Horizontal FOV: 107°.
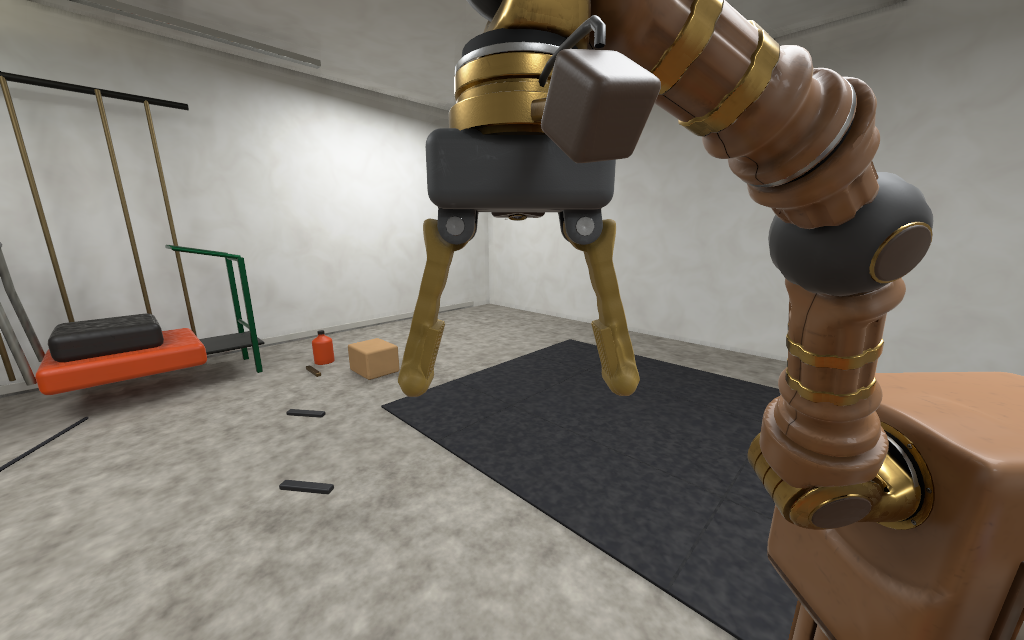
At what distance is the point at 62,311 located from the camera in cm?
345.2

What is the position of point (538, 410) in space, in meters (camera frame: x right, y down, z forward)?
(0.208, 0.710, 2.983)

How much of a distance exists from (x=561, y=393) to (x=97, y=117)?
4826mm

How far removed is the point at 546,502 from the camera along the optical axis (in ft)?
6.51

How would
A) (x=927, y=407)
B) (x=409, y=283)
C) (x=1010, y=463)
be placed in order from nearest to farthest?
(x=1010, y=463) → (x=927, y=407) → (x=409, y=283)

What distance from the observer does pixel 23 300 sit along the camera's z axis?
3.28 m

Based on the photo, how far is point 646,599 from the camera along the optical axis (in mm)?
1485

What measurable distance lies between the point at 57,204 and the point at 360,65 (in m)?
3.09

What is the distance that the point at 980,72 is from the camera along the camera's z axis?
2.90 metres

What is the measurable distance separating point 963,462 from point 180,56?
569.3 cm

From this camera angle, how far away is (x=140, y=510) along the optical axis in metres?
1.96

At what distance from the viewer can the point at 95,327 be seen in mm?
2994

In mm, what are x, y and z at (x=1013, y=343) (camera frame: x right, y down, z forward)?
(3982, 187, 3018)

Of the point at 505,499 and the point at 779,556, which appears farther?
the point at 505,499

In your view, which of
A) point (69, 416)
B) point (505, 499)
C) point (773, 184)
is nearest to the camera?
point (773, 184)

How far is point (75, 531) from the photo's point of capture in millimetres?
1829

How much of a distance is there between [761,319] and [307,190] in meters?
5.56

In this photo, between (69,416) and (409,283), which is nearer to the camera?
(69,416)

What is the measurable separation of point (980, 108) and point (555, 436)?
13.535ft

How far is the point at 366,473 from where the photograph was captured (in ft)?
7.39

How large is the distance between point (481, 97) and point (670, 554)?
2.01 metres

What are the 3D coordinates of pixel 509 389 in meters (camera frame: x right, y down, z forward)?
(-0.022, 0.616, 3.371)

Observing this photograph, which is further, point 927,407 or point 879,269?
point 927,407
